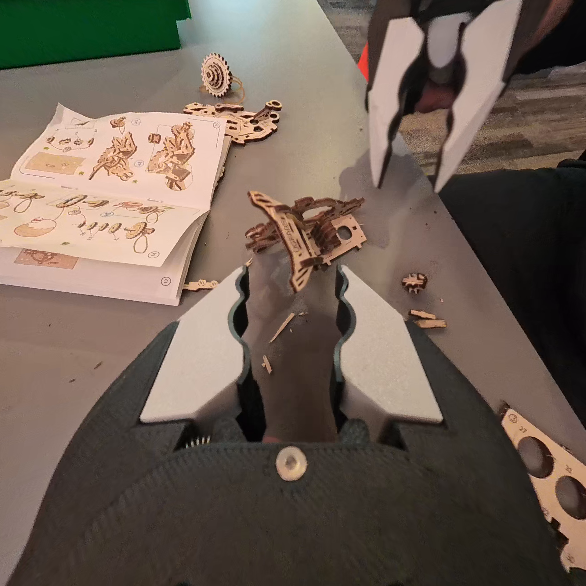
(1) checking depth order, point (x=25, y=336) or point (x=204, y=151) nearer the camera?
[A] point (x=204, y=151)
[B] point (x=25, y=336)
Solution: [B]
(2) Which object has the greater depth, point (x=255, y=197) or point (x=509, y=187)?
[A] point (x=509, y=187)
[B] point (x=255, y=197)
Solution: [A]
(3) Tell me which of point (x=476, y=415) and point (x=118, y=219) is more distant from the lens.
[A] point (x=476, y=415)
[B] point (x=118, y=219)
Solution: [B]
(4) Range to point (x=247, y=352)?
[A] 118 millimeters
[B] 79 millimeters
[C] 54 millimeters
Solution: [B]
